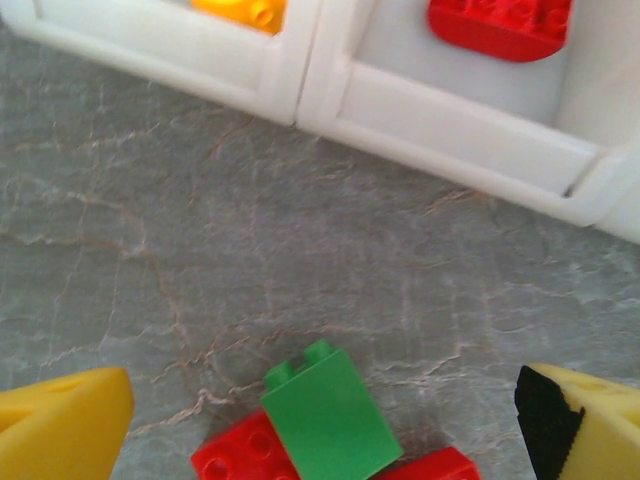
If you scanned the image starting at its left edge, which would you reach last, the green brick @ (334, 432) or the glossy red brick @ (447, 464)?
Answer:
the glossy red brick
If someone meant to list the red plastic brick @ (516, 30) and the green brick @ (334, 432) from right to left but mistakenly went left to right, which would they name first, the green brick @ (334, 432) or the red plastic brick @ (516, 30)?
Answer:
the green brick
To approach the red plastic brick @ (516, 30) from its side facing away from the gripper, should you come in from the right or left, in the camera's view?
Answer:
right
